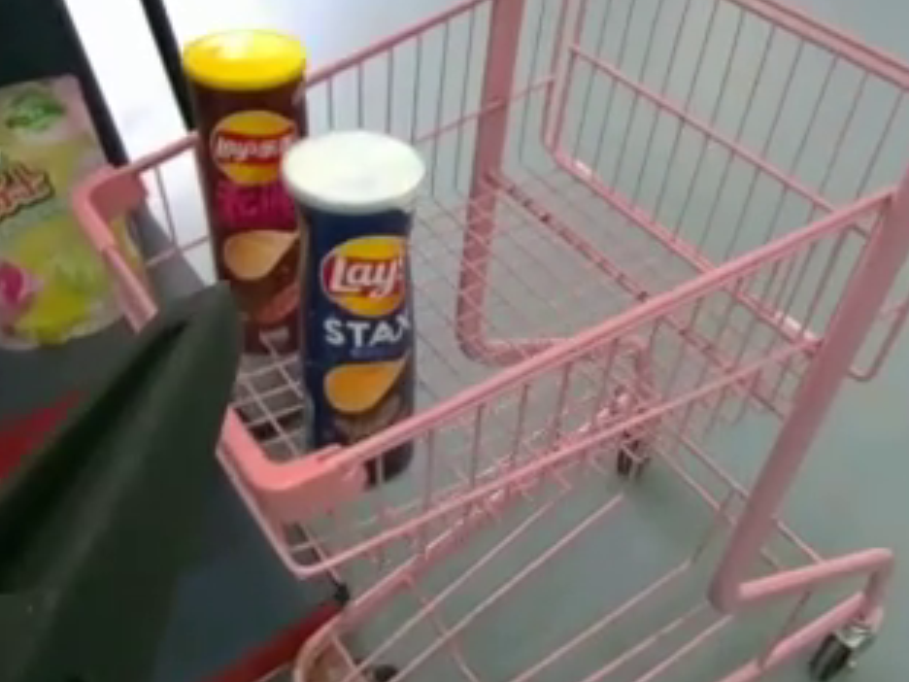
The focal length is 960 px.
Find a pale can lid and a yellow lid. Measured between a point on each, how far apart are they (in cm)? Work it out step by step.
Pale can lid: pixel (353, 173), depth ≈ 45.0 cm
Yellow lid: pixel (237, 59), depth ≈ 53.7 cm
Gap in the image plane ≈ 11.5 cm
Depth gap = 53.7 − 45.0 = 8.7 cm
Straight-line distance = √(gap in the image plane² + depth gap²) = √(11.5² + 8.7²) = 14.4 cm
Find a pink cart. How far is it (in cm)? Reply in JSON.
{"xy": [703, 170], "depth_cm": 179.4}
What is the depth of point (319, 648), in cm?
102.4
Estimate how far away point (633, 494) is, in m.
1.276
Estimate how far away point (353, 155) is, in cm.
46.0
